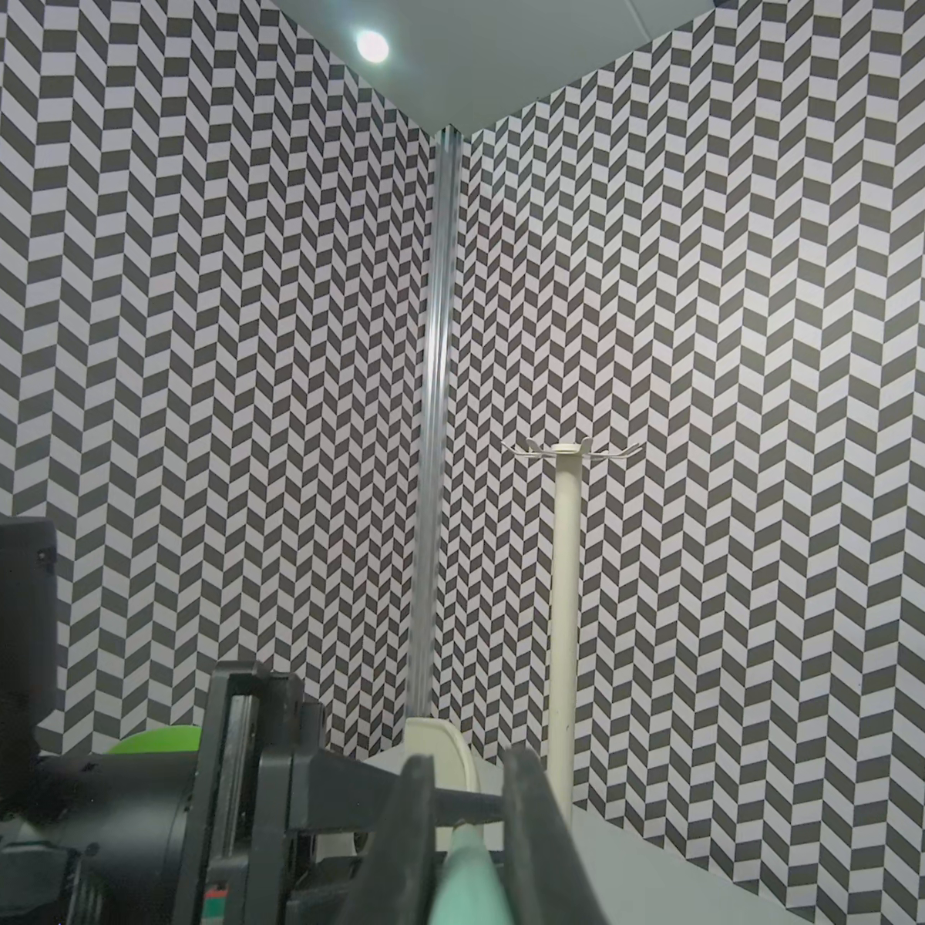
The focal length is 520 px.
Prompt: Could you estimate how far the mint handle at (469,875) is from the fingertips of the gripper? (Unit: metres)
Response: 0.022 metres

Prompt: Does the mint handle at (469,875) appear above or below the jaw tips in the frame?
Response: below

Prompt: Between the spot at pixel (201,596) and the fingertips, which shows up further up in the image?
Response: the spot at pixel (201,596)

